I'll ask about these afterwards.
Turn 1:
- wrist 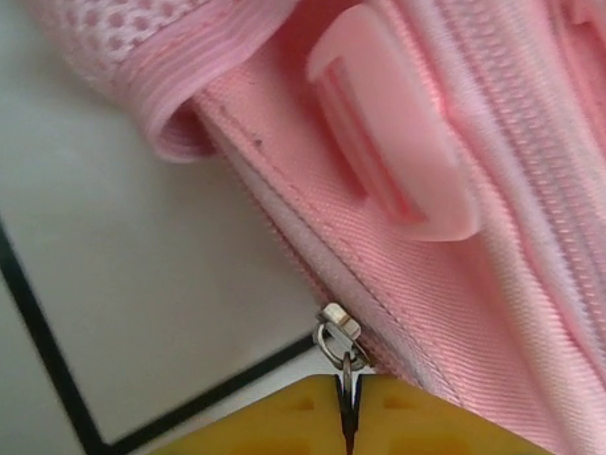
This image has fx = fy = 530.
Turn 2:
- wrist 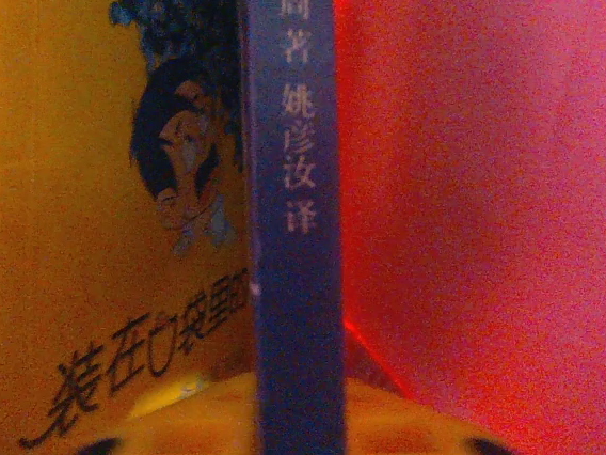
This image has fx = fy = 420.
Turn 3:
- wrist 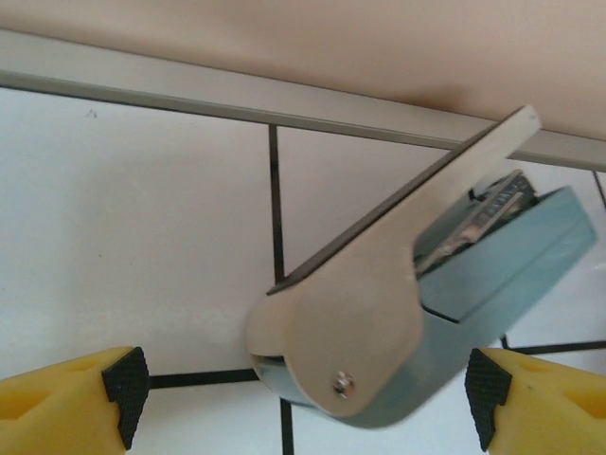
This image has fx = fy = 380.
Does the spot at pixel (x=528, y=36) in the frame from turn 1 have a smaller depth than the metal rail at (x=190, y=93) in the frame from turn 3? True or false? True.
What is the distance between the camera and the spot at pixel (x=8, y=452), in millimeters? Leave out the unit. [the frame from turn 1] 101
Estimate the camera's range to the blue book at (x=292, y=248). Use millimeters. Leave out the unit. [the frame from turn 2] 54
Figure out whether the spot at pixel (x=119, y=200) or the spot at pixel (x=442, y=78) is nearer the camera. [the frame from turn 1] spot at pixel (x=442, y=78)
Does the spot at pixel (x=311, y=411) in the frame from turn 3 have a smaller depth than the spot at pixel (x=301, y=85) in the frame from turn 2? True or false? False.
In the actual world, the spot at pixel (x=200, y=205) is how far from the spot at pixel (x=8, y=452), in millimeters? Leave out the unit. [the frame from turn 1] 59
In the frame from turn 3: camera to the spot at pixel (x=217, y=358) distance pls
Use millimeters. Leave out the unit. 122
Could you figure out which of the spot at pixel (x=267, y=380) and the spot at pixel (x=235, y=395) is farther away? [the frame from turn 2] spot at pixel (x=235, y=395)
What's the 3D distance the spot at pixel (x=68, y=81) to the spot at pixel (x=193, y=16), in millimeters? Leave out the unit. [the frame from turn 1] 55
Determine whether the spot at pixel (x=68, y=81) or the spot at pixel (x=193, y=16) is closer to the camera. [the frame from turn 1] spot at pixel (x=193, y=16)
